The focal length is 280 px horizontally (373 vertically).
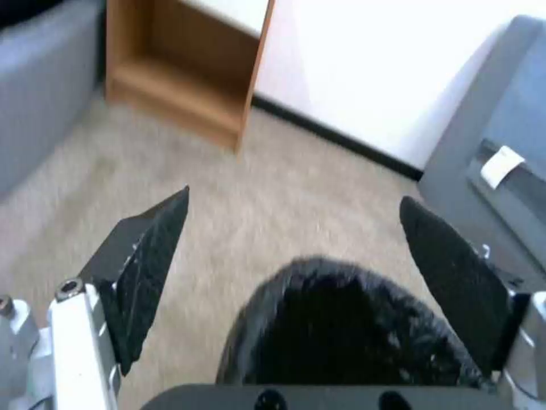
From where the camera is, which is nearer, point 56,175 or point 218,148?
point 56,175

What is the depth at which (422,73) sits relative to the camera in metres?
1.075

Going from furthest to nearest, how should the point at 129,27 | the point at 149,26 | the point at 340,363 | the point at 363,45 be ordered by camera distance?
1. the point at 363,45
2. the point at 149,26
3. the point at 129,27
4. the point at 340,363

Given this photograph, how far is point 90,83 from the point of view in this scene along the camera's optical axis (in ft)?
2.353

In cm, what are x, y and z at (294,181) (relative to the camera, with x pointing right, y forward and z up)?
(6.5, 88.8, 5.4)

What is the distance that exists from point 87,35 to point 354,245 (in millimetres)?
795

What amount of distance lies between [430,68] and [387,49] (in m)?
0.183

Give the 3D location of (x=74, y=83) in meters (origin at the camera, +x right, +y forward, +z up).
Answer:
(-0.460, 0.632, 0.207)

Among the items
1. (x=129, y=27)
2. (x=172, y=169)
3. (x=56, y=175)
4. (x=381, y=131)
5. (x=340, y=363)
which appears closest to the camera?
(x=340, y=363)

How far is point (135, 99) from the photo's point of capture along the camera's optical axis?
0.793 m

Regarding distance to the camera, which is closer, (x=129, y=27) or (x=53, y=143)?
(x=53, y=143)

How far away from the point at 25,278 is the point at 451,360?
57.4cm

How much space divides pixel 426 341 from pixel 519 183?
76.5cm

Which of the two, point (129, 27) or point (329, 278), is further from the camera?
point (129, 27)

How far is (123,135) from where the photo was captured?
713mm

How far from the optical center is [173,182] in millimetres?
677

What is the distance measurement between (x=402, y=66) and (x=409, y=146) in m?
0.266

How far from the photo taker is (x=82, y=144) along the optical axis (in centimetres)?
63.9

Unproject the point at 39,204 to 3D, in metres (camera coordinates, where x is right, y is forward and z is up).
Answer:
(-0.433, 0.506, 0.000)

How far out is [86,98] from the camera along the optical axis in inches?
27.90

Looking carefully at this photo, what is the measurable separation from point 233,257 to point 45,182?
0.385 meters

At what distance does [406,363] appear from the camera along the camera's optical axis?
11.36 inches

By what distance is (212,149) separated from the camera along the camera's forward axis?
828mm
